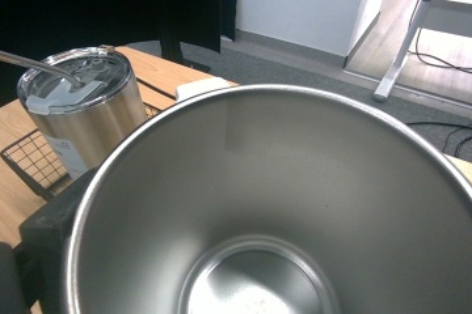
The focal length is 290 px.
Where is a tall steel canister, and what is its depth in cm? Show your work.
Position in the image: (84, 117)
Endpoints: (42, 131), (132, 71)
Size in the image = √((132 − 42)² + (131 − 71)²) = 108 px
Real size ≈ 8.2 cm
Depth = focal length × real size / size in the image = 290 × 8.2 / 108 = 22.0 cm
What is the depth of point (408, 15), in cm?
231.1
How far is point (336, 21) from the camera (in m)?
1.676
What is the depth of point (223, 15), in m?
1.891
